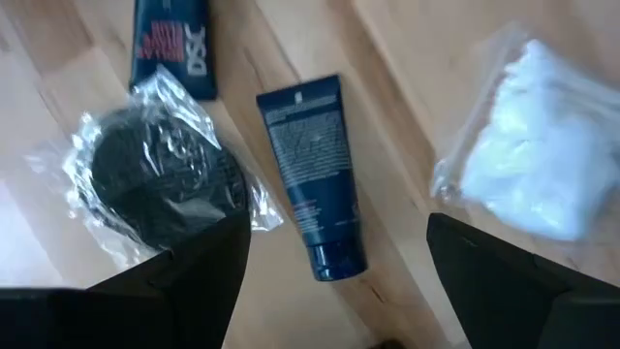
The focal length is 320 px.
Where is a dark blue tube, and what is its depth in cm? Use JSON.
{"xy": [312, 174], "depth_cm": 15.4}
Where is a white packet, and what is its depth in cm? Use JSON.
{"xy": [542, 166], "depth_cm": 15.2}
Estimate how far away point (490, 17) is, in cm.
16.4
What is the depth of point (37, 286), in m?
0.18
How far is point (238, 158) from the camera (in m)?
0.17
